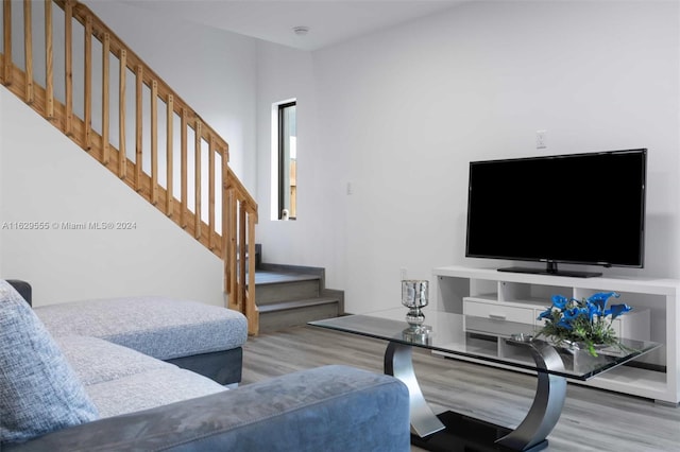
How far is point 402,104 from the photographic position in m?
5.05

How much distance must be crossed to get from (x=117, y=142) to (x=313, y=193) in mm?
1948

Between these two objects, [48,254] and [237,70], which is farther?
[237,70]

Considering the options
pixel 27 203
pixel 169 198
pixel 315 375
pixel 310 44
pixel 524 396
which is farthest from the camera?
pixel 310 44

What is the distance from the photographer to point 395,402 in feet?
4.51

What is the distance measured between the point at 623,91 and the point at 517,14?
1.01 m

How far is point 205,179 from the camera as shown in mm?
6250

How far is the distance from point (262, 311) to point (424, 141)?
1.97 metres

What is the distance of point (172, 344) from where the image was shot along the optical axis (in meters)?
2.79

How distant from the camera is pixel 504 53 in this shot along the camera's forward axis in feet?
14.2

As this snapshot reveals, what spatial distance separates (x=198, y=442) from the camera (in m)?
1.05

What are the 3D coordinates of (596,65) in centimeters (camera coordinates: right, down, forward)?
(167, -105, 384)

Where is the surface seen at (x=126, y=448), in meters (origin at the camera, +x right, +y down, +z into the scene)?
(-0.36, 0.38, 1.00)

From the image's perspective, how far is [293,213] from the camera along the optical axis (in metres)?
6.51

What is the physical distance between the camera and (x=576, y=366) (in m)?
2.08

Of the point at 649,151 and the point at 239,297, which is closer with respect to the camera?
the point at 649,151

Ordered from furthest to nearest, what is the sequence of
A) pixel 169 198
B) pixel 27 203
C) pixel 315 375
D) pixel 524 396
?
pixel 169 198 → pixel 27 203 → pixel 524 396 → pixel 315 375

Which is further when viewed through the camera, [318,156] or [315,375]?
[318,156]

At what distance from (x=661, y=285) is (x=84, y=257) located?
3662mm

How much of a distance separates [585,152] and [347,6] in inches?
83.3

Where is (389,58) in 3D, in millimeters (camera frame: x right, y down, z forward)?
(432, -1464, 5156)

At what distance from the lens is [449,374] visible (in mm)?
3734

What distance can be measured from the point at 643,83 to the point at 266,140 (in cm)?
405
